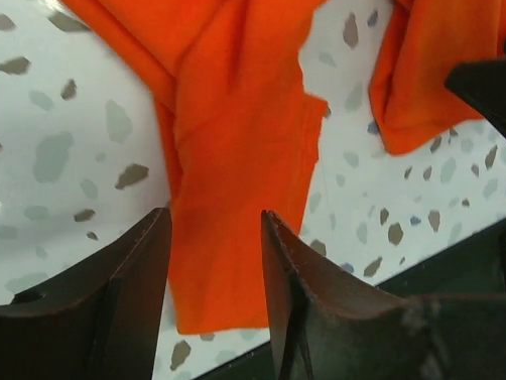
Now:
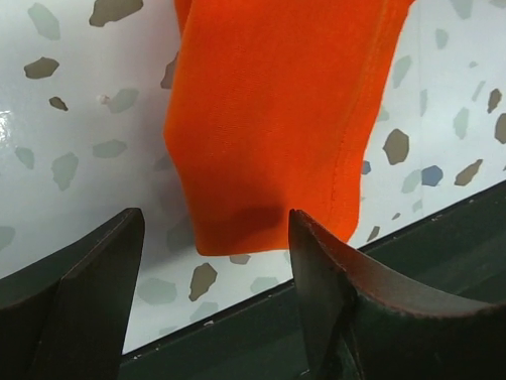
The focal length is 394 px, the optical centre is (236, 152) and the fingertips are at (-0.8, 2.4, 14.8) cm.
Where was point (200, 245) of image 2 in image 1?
[179, 326]
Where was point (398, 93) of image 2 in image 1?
[314, 216]
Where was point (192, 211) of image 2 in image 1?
[176, 302]
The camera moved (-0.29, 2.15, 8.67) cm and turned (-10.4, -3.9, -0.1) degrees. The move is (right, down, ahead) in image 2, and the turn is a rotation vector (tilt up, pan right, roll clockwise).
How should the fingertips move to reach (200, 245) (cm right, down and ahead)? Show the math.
Same point in image 1: (179, 326)
Lens distortion: small
Without the rotation = (179, 326) rotated by (10.4, 3.9, 0.1) degrees = (209, 245)
Disparity in x = 209 - 200 = 9 px, too small to triangulate
Estimated depth ≈ 15.6 cm
Right of the camera = (x - centre x) * depth / focal length = (200 - 236) * 15.6 / 394 = -1.4 cm
Down from the camera = (y - centre y) * depth / focal length = (245 - 152) * 15.6 / 394 = 3.7 cm
Offset = (right, down, depth) - fingertips = (-1.4, 3.7, 15.6) - (-0.8, 2.4, 14.8) = (-0.6, 1.3, 0.8) cm
Between the fingers? maybe
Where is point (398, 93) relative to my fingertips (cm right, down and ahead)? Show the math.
Same point in image 1: (314, 216)
Lens distortion: small
Without the rotation = (314, 216) rotated by (10.4, 3.9, 0.1) degrees = (341, 144)
Disparity in x = 341 - 398 = -57 px
Pixels from centre = 341 - 236 = 105 px
Depth = (focal length * move right - pixels from centre * move ahead) / disparity = (394 * (-0.29) - 105 * 8.67) / (-57) = (-114.26 - 910.35) / (-57) = -1024.61 / (-57) = 18.0 cm
Right of the camera = (x - centre x) * depth / focal length = (398 - 236) * 18.0 / 394 = 7.4 cm
Down from the camera = (y - centre y) * depth / focal length = (93 - 152) * 18.0 / 394 = -2.7 cm
Offset = (right, down, depth) - fingertips = (7.4, -2.7, 18.0) - (-0.8, 2.4, 14.8) = (8.2, -5.1, 3.2) cm
Between the fingers? no
